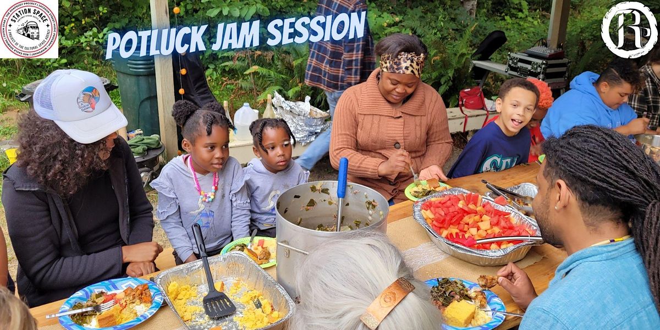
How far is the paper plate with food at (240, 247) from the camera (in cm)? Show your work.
Edge pixels: (220, 251), (276, 257)
Real span: about 25.4 cm
Span in the image = sqrt((276 - 220)^2 + (257 - 251)^2) = 56 px
Focal length: about 490 px
Distance from the camera = focal length * real span / span in the image = 490 * 25.4 / 56 = 222.2 cm
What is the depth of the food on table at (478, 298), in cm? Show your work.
Edge pixels: (480, 288), (480, 308)
Real span: about 7.6 cm
Span in the image = 308 - 288 = 20 px
Distance from the camera = focal length * real span / span in the image = 490 * 7.6 / 20 = 186.2 cm
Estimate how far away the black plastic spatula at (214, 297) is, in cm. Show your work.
Edge pixels: (191, 226), (231, 315)
Real span: about 36.0 cm
Span in the image = sqrt((231 - 191)^2 + (315 - 226)^2) = 98 px
Distance from the camera = focal length * real span / span in the image = 490 * 36.0 / 98 = 180.0 cm
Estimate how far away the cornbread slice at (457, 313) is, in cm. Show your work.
Edge pixels: (442, 311), (476, 311)
Real span: about 12.0 cm
Span in the image = 476 - 442 = 34 px
Distance from the camera = focal length * real span / span in the image = 490 * 12.0 / 34 = 172.9 cm
